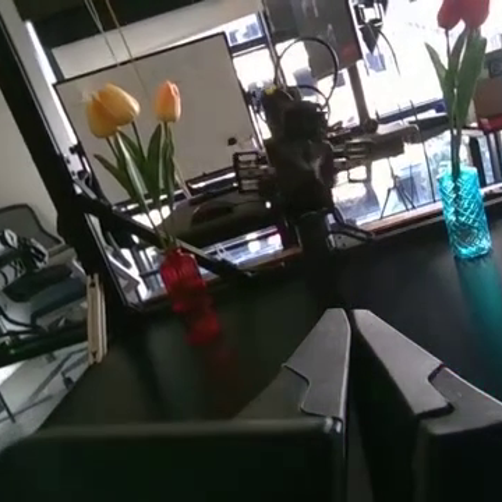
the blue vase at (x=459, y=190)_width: 0.05 m
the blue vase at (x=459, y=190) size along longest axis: 0.11 m
